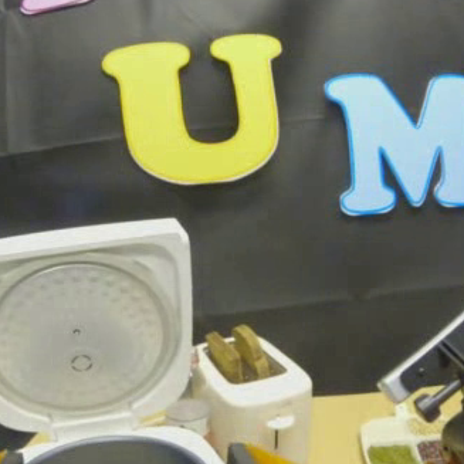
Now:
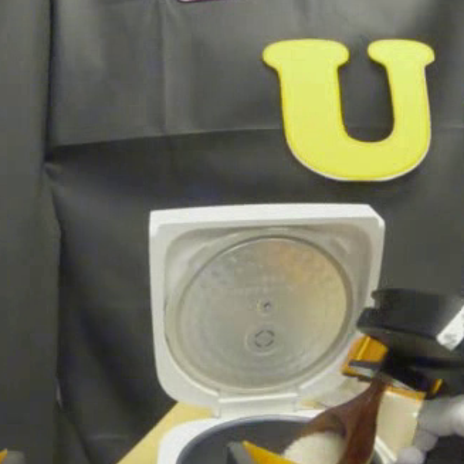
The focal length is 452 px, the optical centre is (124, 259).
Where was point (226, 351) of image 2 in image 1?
[46, 377]
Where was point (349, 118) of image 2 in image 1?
[192, 120]
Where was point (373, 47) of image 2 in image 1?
[216, 45]
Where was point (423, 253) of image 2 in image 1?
[283, 250]
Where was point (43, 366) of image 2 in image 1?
out of view
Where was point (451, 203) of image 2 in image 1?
[307, 197]
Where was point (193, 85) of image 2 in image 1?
[35, 101]
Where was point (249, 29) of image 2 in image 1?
[92, 37]
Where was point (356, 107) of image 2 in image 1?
[199, 108]
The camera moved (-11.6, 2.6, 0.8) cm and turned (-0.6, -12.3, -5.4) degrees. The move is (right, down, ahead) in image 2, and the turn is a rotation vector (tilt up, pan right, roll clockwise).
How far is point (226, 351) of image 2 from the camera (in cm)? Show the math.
In image 1: (46, 377)
Lens distortion: too large to triangulate
Depth ≈ 52.5 cm
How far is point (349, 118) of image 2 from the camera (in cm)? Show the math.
In image 1: (192, 120)
Lens distortion: too large to triangulate
Depth ≈ 81.9 cm
